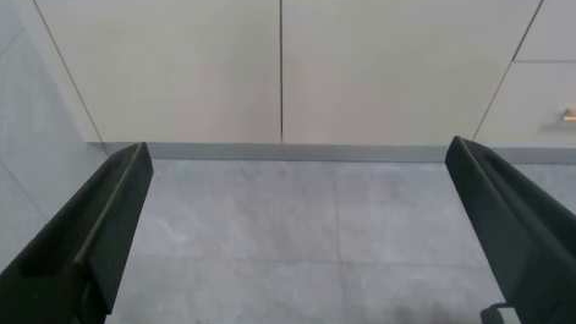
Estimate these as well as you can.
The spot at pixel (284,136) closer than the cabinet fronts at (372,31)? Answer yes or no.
no
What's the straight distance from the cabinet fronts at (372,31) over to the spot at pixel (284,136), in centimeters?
30.6
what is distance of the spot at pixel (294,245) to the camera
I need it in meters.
0.892
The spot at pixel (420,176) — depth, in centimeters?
102.7
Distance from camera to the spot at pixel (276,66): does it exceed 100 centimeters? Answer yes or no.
no
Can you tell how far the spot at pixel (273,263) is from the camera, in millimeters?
861
